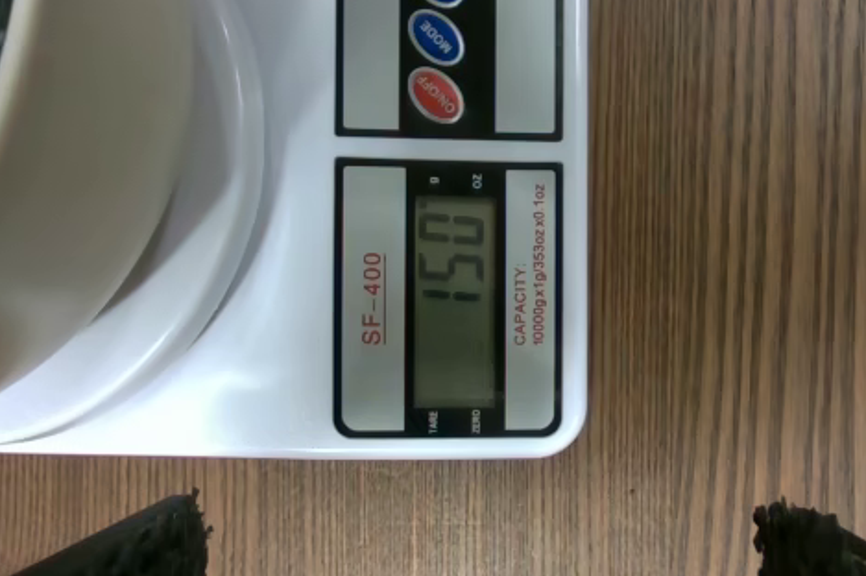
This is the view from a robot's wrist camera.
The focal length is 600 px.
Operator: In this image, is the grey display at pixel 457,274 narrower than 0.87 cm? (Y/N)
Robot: N
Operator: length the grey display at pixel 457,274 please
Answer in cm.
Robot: about 5.1 cm
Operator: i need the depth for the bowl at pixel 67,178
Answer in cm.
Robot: about 7.7 cm
